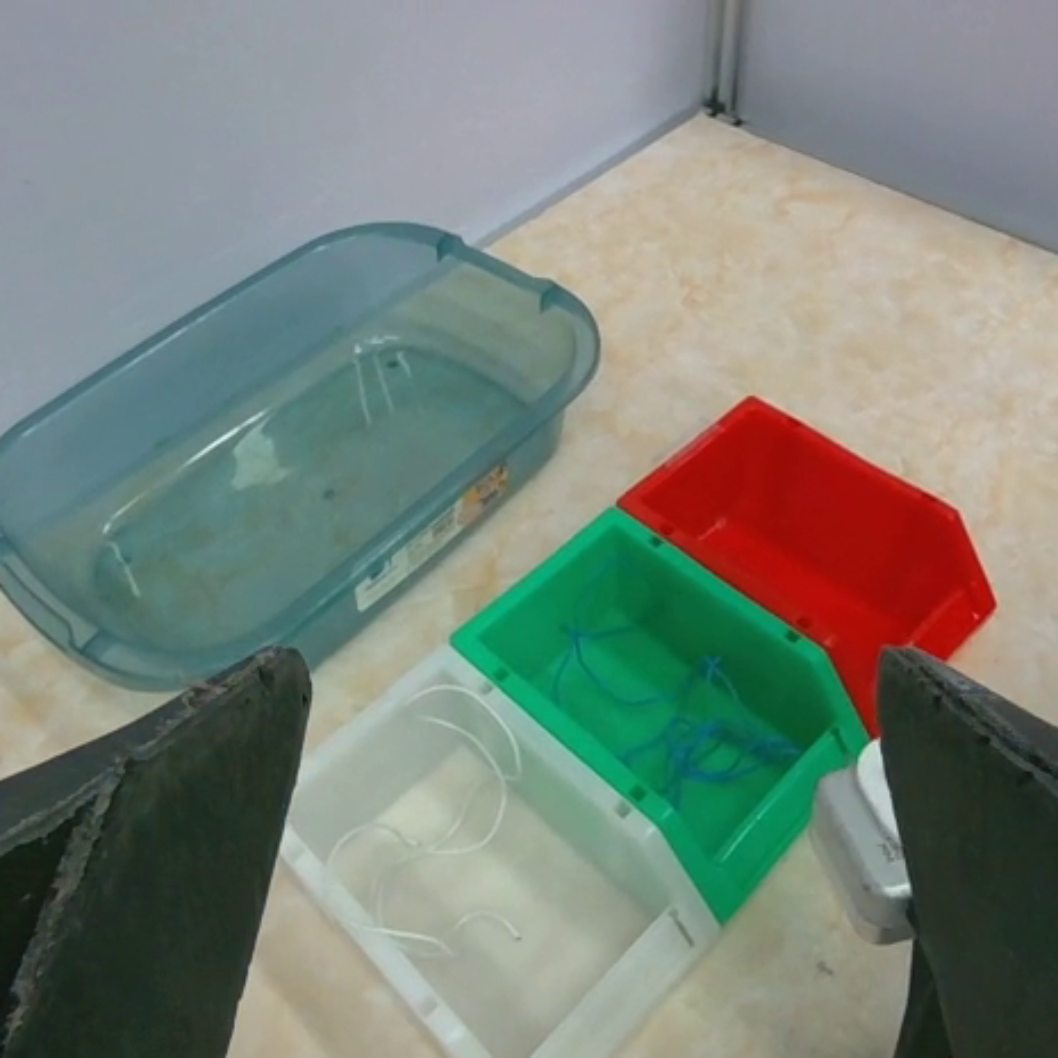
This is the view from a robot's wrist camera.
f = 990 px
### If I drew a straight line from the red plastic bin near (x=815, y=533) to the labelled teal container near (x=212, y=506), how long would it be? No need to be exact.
0.39 m.

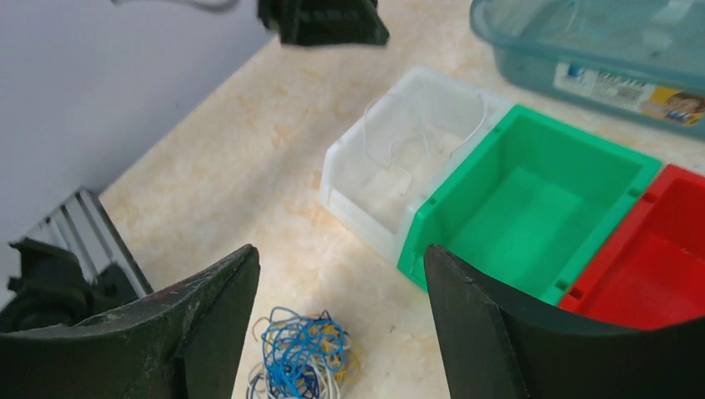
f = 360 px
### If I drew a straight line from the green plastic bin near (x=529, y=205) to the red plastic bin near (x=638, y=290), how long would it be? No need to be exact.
0.11 m.

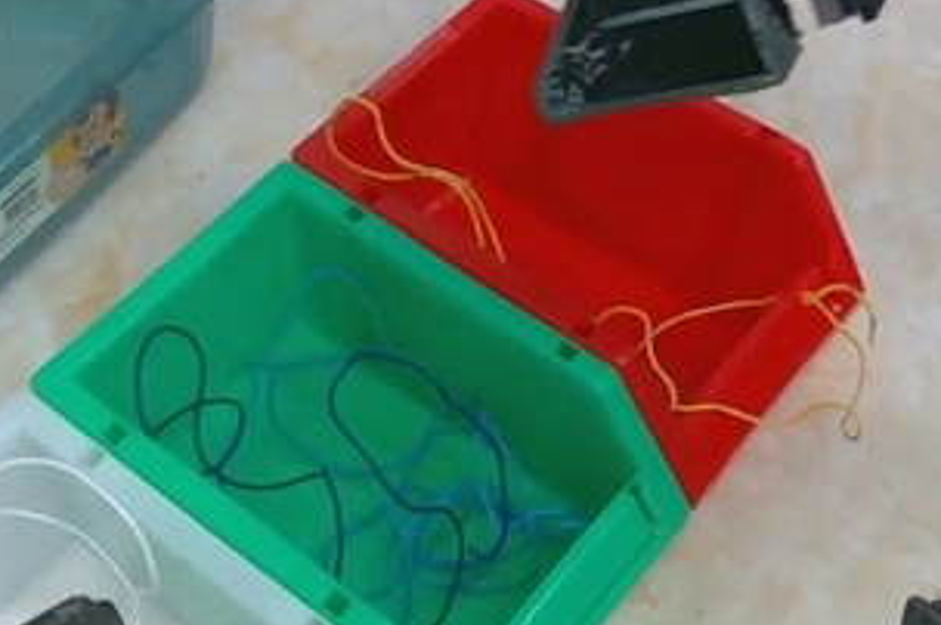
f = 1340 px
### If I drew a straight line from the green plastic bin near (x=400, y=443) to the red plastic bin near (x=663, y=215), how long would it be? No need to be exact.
0.14 m.

